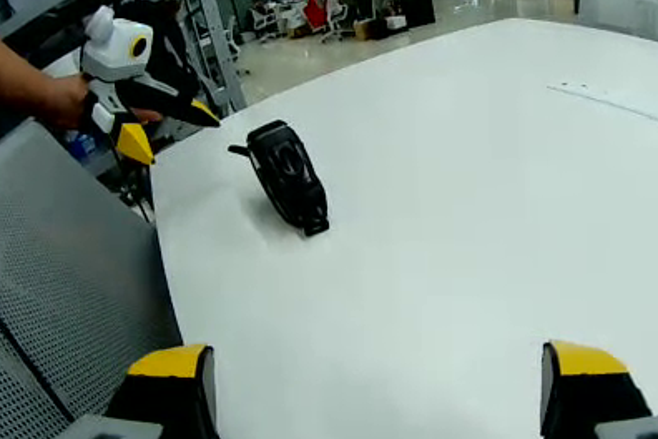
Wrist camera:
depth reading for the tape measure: 30.1 cm
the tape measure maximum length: 11.1 cm
